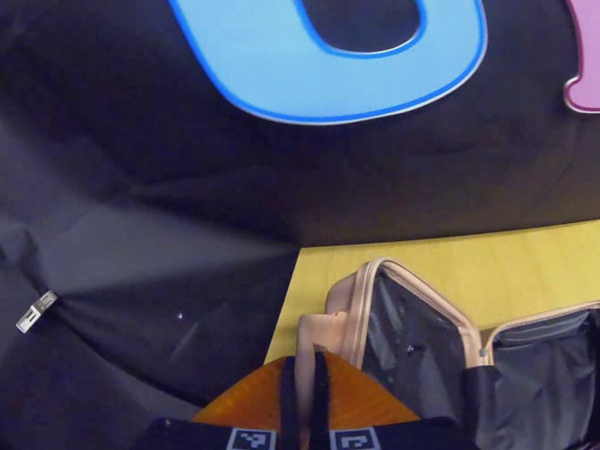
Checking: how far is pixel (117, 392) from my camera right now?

about 40 cm

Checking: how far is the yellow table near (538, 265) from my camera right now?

about 38 cm

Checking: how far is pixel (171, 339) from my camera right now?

about 53 cm

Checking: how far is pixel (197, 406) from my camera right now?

about 52 cm

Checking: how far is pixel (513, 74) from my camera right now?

about 19 cm

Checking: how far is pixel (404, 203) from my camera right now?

about 40 cm

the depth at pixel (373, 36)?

about 19 cm

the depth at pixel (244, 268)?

about 58 cm

